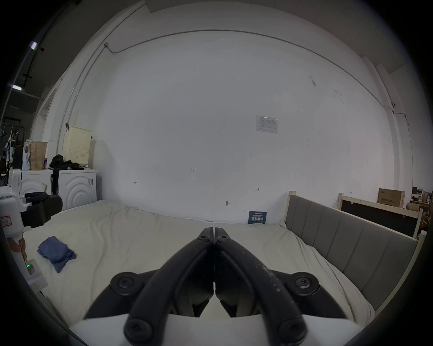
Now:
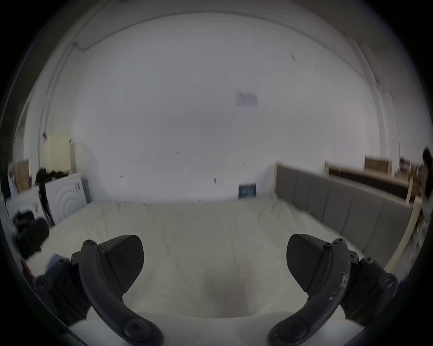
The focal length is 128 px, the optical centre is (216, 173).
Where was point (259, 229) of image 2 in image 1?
[262, 257]
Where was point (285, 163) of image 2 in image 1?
[299, 194]
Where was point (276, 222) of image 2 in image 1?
[281, 253]
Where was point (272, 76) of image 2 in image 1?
[294, 105]
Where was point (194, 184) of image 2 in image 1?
[205, 203]
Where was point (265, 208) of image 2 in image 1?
[273, 237]
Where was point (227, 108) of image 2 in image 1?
[248, 134]
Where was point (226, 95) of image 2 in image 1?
[248, 121]
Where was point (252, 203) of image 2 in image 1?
[260, 230]
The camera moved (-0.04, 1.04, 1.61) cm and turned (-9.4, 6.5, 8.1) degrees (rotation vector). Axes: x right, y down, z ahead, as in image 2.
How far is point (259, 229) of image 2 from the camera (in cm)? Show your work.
In image 1: (262, 257)
Lens distortion: too large to triangulate
Depth by eye ≈ 64.7 cm
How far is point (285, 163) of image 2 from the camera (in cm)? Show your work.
In image 1: (299, 194)
Lens distortion: too large to triangulate
Depth by eye ≈ 121.6 cm
